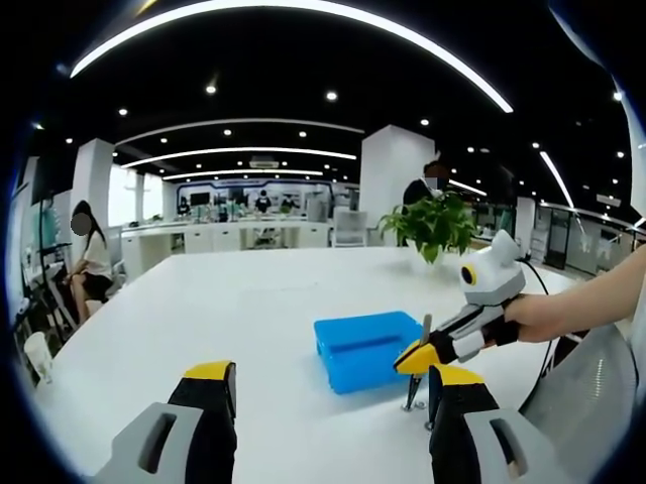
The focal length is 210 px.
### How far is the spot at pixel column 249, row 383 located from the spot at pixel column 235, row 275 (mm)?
~500 millimeters

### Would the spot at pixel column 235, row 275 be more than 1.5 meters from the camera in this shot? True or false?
false

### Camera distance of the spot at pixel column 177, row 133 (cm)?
~275.7 centimeters

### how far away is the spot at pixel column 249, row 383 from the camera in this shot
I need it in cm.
~24.3 centimeters

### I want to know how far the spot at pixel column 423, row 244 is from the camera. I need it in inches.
~29.3 inches

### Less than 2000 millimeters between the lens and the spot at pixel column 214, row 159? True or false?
false

